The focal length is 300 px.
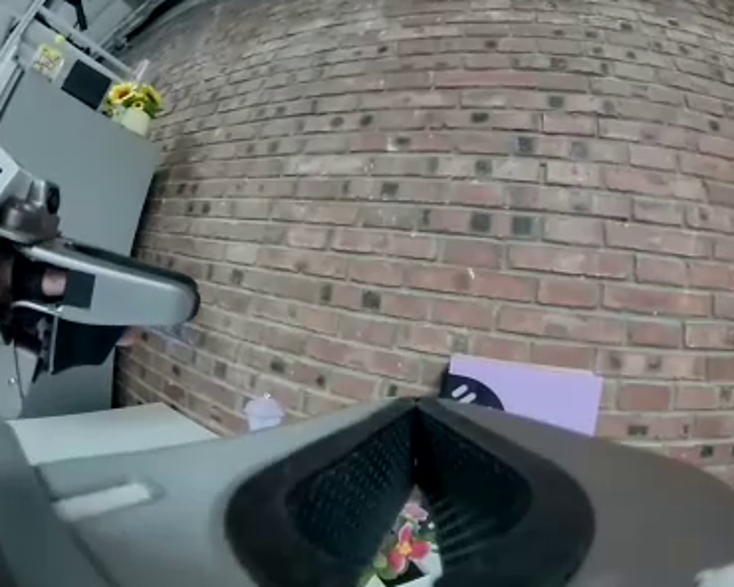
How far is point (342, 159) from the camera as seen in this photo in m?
0.662

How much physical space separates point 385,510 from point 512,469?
0.164 feet

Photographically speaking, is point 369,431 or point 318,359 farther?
point 318,359

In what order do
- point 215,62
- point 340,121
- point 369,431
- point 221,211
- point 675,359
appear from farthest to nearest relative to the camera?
1. point 215,62
2. point 221,211
3. point 340,121
4. point 675,359
5. point 369,431

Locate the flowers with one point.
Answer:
(405, 542)

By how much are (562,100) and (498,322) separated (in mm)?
505

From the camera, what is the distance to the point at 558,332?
0.475 meters

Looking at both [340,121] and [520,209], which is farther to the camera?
[340,121]

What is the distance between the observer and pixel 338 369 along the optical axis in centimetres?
62.6

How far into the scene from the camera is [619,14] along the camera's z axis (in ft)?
1.365

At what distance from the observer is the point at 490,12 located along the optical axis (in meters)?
0.551

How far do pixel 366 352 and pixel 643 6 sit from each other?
118.5cm

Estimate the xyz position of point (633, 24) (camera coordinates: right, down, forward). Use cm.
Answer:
(67.5, -68.7, 40.3)

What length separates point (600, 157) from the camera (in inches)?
17.79

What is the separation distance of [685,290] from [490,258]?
39.4cm

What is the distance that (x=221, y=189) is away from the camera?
0.803 metres

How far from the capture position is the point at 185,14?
46.03 inches

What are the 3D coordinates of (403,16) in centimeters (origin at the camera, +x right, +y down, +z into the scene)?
(7.8, -78.5, 64.4)
